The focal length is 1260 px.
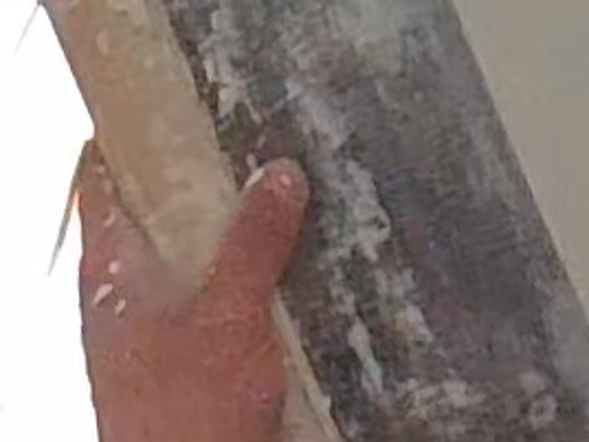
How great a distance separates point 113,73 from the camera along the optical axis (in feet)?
1.241

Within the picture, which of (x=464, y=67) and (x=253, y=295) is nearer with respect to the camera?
(x=253, y=295)

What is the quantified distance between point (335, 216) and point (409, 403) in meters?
0.061

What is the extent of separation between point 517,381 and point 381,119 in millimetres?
90

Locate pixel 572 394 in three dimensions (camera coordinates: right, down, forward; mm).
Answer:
(84, 53, 391)

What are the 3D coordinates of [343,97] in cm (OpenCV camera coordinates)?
(1.5, -3.8, 38.9)

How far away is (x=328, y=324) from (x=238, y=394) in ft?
0.170

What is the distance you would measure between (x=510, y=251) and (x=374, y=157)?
5.1 cm

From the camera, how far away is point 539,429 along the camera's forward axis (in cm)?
38.9

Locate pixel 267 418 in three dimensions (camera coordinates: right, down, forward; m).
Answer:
(-0.008, 0.054, 0.345)

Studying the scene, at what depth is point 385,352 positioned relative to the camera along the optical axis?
0.386 meters

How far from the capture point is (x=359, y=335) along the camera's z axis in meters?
0.386

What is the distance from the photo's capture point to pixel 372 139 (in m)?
0.389

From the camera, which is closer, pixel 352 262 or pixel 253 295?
pixel 253 295

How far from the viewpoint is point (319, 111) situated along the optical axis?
38.8 centimetres

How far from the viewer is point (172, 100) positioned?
380 millimetres

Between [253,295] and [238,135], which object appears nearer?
[253,295]

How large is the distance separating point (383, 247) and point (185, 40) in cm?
8.7

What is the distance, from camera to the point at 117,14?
37.9 cm

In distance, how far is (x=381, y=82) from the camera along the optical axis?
39.0cm

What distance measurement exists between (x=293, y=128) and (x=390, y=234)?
44mm
